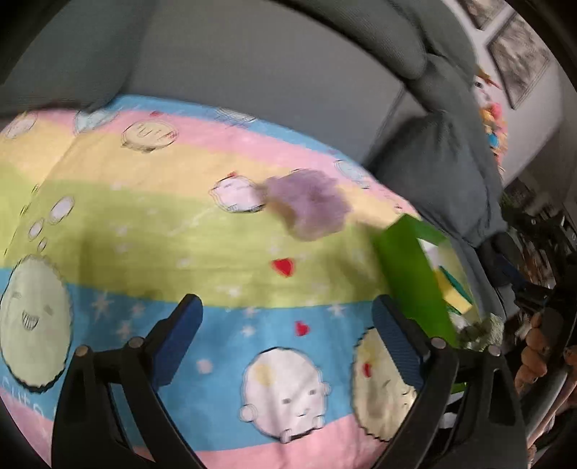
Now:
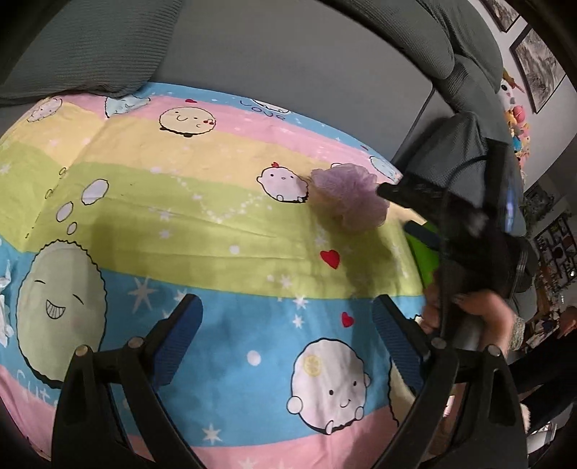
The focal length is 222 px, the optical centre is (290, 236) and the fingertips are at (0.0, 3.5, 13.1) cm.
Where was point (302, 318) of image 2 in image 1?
[253, 328]
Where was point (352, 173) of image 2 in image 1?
[309, 179]
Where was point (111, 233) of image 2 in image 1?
[76, 249]
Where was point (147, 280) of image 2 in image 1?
[106, 293]
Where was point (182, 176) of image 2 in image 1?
[140, 191]
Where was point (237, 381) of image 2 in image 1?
[189, 388]
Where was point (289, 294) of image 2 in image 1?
[239, 304]
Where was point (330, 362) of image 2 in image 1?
[284, 371]
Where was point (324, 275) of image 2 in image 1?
[277, 284]
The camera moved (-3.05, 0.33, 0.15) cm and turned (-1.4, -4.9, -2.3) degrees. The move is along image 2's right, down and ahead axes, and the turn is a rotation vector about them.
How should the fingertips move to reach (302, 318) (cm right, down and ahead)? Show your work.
Same point in image 1: (253, 328)
Lens distortion: too large to triangulate
Depth ~ 18.3 cm
Right of the camera ~ 1.1 cm
Down from the camera ~ 7.2 cm
Offset = (right, down, depth) - fingertips = (1.1, 7.2, 18.3) - (0.0, 3.5, 13.1) = (1.1, 3.7, 5.2) cm
If I closed now, would that point be between the fingertips? no
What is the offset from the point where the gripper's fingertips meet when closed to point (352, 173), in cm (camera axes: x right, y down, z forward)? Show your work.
Same point in image 1: (309, 179)
Lens distortion: too large to triangulate
Depth ~ 28.1 cm
Right of the camera ~ 8.3 cm
Down from the camera ~ -8.4 cm
Offset = (right, down, depth) - fingertips = (8.3, -8.4, 28.1) - (0.0, 3.5, 13.1) = (8.3, -11.9, 15.0) cm
If I closed now, would that point be between the fingertips? no
